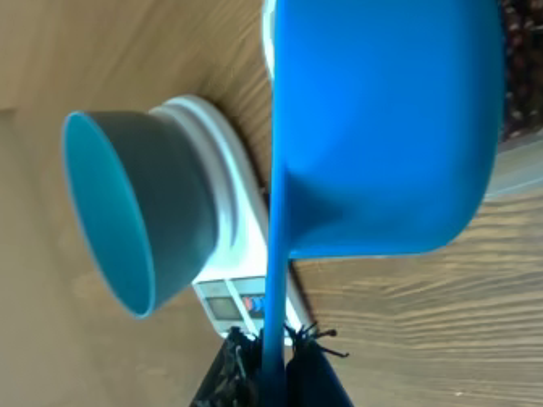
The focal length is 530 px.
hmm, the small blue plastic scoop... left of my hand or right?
right

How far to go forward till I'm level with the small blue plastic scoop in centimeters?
around 2.8 centimeters

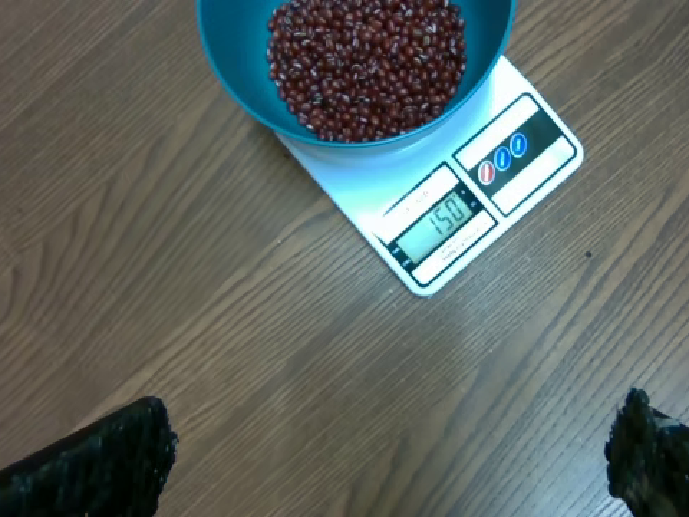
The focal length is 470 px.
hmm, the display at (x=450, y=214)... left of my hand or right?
right

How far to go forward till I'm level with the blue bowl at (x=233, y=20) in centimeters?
around 23.2 centimeters

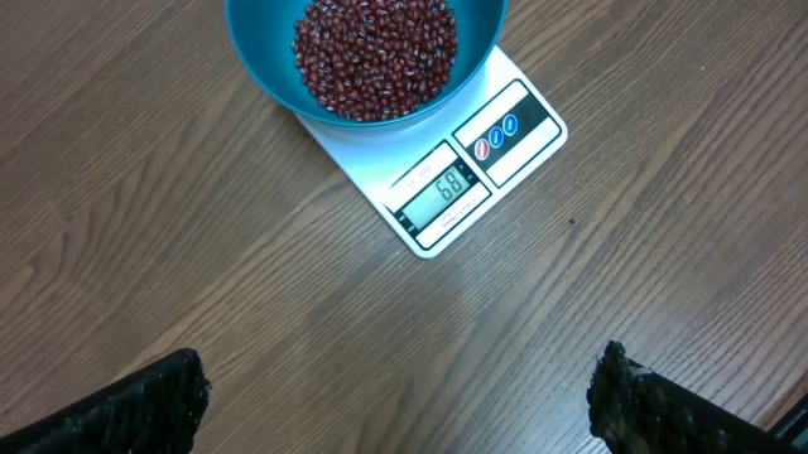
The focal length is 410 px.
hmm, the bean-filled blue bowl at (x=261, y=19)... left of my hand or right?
left

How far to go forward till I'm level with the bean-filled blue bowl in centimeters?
around 23.3 centimeters

